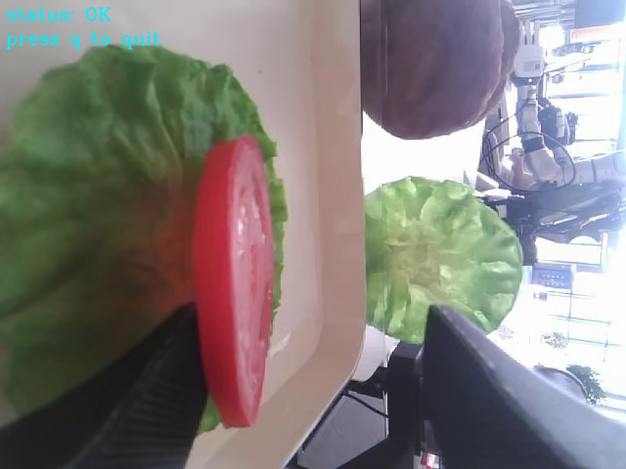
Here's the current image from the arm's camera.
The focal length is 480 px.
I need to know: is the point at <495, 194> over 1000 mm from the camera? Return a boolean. True
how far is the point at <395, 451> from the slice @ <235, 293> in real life It comes to 441 mm.
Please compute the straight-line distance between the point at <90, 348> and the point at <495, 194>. roughly 1432 mm
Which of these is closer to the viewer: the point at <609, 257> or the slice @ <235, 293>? The slice @ <235, 293> is nearer the lens.
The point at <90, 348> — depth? Roughly 118 mm from the viewpoint.
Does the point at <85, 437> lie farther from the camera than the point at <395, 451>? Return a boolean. False
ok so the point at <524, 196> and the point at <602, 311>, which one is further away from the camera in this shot Probably the point at <602, 311>.
